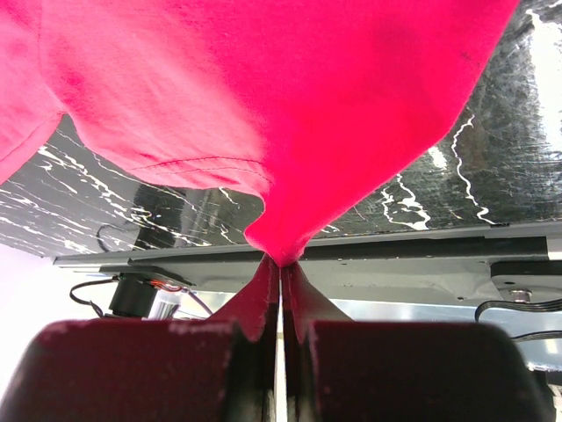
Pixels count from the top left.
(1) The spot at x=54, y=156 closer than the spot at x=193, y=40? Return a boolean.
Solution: false
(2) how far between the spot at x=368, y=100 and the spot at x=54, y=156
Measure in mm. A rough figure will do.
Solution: about 212 millimeters
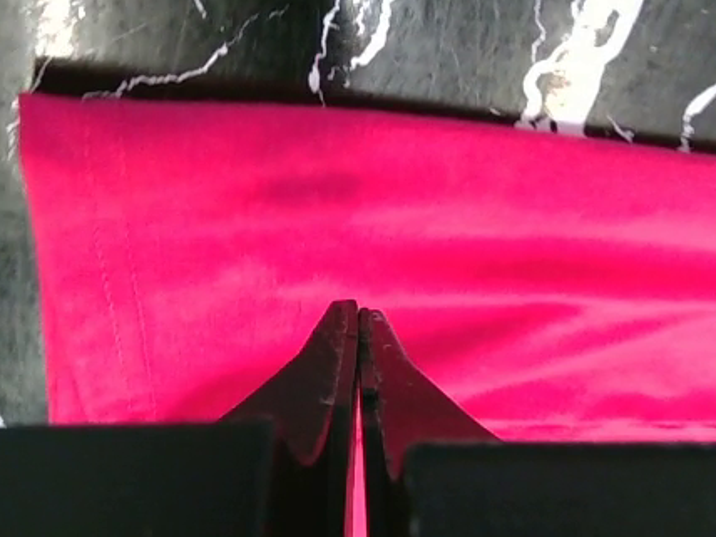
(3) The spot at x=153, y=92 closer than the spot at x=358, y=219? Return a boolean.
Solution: true
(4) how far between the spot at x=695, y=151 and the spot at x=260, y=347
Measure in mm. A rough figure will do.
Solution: about 131 millimeters
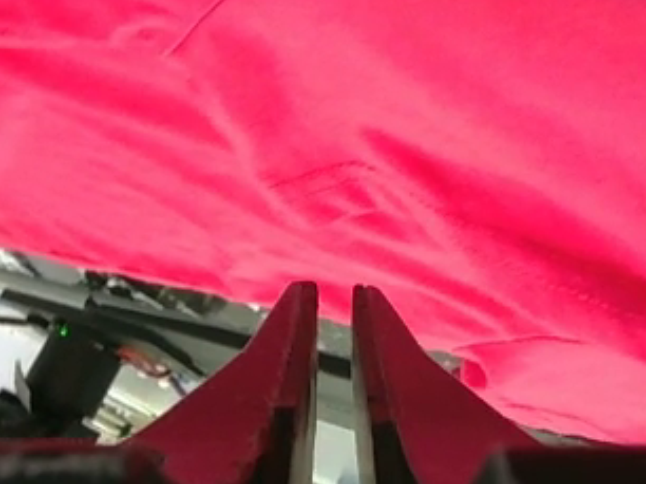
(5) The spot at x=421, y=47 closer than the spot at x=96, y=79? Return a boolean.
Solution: true
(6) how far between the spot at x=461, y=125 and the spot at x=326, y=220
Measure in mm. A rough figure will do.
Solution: about 72 millimeters
